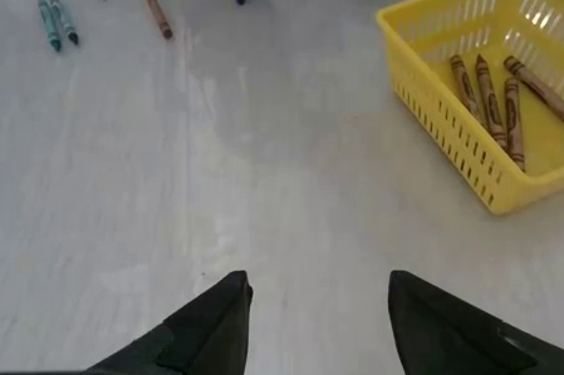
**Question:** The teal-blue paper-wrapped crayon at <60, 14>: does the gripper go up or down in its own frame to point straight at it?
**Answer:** up

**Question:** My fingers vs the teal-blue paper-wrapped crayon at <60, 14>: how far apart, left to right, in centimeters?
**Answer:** left: 23.4

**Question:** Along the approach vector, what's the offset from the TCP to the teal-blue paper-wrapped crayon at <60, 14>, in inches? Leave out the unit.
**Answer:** 13.9

